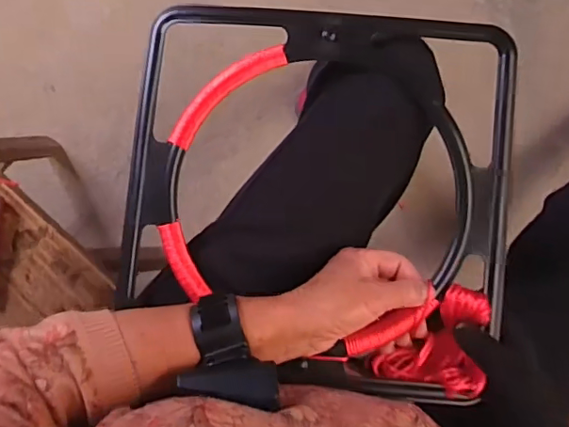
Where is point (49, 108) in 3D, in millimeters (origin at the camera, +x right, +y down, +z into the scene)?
(-421, -188, 946)

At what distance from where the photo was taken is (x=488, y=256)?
440mm

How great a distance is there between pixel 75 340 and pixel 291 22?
32.3 centimetres

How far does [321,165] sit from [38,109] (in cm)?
67.2

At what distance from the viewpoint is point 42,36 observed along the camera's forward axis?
0.938m

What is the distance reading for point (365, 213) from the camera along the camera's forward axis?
1.619 ft

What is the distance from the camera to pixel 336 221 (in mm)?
487

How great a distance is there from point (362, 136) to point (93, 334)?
0.913 ft

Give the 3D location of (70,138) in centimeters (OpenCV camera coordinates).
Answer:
(-39.4, -13.8, 97.0)

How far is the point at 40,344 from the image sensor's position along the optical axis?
0.361 m

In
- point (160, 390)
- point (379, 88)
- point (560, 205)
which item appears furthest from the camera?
point (560, 205)

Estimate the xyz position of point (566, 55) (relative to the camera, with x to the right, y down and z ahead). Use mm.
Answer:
(547, -308, 1038)

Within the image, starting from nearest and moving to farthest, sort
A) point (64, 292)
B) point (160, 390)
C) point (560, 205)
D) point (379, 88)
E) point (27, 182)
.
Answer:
point (160, 390)
point (379, 88)
point (64, 292)
point (560, 205)
point (27, 182)

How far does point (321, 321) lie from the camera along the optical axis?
0.400 m

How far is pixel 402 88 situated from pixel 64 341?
1.114 feet

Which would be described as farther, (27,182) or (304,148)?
(27,182)

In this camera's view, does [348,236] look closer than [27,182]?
Yes

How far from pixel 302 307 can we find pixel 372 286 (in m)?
0.056

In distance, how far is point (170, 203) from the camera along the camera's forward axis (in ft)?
1.518

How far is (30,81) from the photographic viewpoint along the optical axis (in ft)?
3.069

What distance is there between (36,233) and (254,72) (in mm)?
363

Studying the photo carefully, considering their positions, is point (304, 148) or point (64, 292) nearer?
point (304, 148)

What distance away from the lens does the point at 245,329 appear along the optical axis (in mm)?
394
